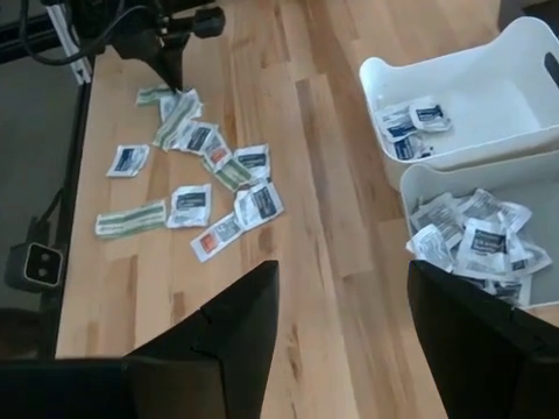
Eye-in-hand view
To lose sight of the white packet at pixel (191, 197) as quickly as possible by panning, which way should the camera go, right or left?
right
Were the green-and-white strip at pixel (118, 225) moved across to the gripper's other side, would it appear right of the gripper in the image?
yes
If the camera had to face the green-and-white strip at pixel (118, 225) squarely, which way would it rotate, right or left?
left
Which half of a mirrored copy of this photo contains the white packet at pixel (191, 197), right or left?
right
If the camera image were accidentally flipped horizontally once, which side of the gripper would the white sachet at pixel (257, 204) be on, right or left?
right
